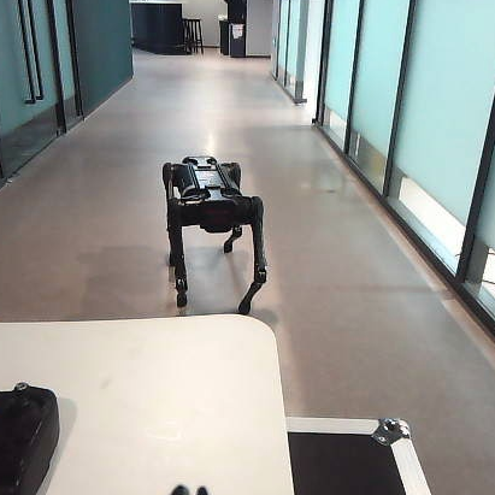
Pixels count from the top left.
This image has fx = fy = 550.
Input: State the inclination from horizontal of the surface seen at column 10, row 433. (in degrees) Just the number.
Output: 4
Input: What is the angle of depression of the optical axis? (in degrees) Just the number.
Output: 22
